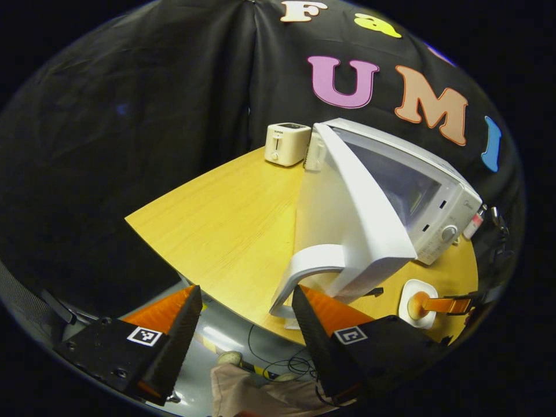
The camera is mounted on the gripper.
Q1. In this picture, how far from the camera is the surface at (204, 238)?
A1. I'd say 13.9 in.

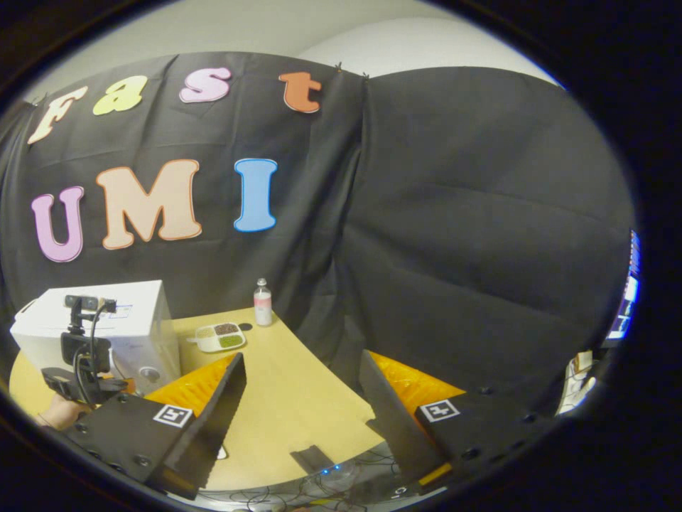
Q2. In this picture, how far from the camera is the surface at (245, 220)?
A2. I'd say 28.7 in.

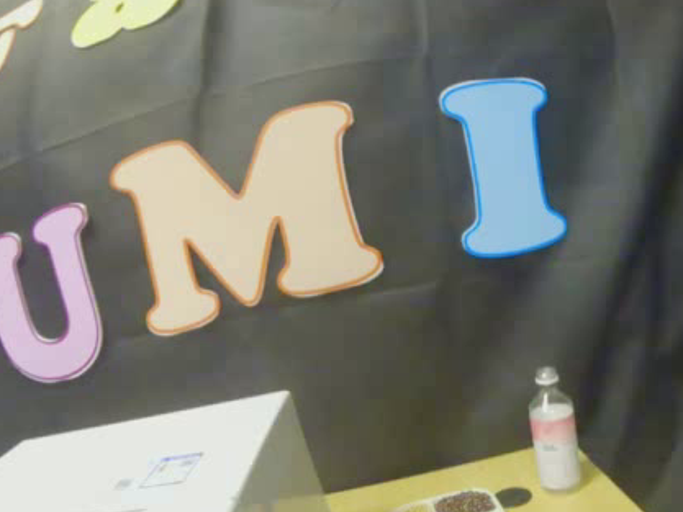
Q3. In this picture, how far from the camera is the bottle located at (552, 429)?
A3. I'd say 21.7 in.

